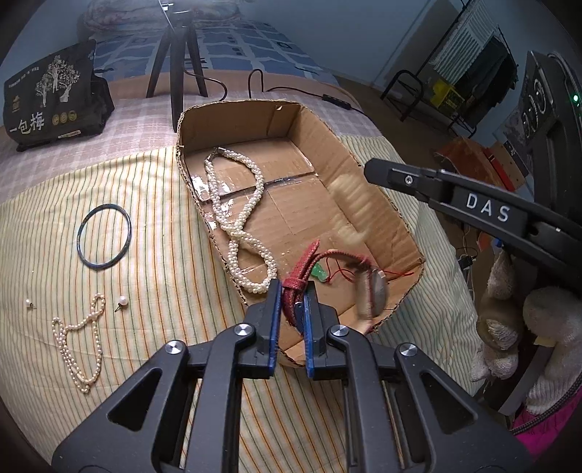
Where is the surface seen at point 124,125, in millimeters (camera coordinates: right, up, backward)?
(-248, 154, -236)

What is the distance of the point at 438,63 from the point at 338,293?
6.480 feet

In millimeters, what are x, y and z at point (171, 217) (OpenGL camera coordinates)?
(-120, 13, -201)

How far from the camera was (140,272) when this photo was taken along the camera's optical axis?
0.166 m

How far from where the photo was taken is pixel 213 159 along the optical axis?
242 millimetres

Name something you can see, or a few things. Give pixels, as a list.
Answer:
- cardboard box [382,189]
- red cord [341,270]

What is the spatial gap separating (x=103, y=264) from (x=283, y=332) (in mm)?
179

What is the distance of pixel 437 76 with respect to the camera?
150.9 cm

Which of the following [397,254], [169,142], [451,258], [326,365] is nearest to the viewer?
[326,365]

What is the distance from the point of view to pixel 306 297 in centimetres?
10.6

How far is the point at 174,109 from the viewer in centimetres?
25.1

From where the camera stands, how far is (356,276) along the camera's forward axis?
8.90 inches

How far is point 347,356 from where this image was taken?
6.8 cm

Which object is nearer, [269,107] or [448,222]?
[269,107]

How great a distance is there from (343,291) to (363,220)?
87mm

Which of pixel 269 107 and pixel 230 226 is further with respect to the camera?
pixel 269 107

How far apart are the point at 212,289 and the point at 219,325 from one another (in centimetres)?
3.2

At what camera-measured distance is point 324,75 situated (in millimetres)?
581
